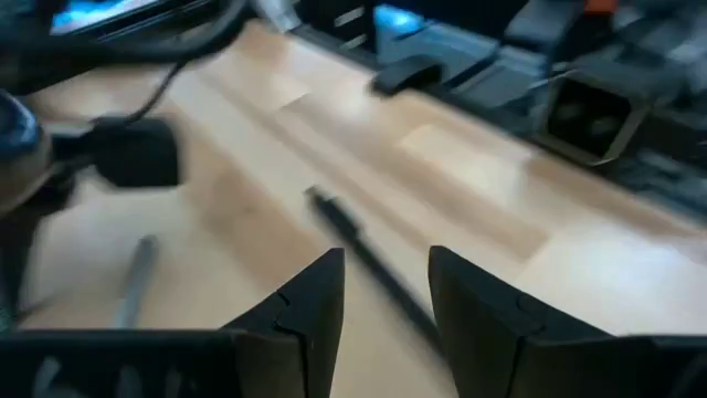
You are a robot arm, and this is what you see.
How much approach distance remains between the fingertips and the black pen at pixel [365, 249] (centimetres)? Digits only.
7.1
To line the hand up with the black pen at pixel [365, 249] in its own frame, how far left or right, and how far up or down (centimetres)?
left 0.6 / down 3.1
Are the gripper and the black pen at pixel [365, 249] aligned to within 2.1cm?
nope
